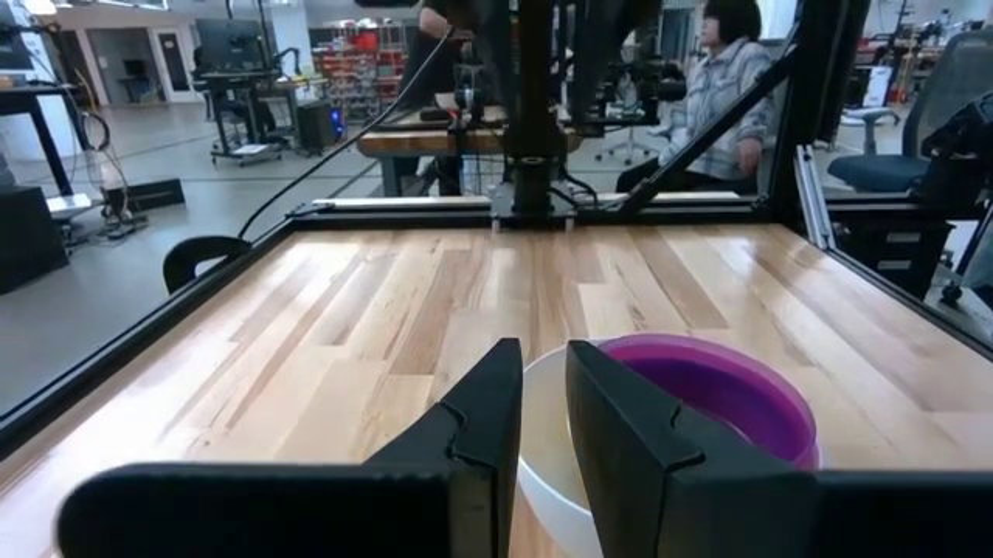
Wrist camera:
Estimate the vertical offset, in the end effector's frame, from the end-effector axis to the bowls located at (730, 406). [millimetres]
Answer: Move the gripper 108 millimetres down.
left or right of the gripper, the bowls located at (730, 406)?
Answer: right
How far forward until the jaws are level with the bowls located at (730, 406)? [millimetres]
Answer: It's 149 millimetres.
